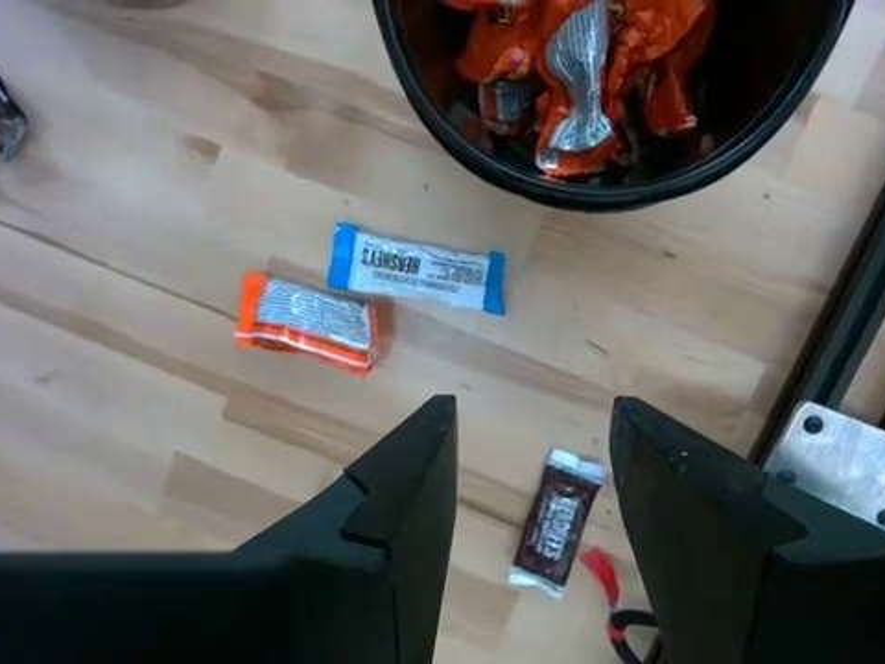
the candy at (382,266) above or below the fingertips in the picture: above
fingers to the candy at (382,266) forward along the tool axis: 0.202 meters
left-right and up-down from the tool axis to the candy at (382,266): left 0.067 meters, down 0.022 meters
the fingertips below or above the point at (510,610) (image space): above
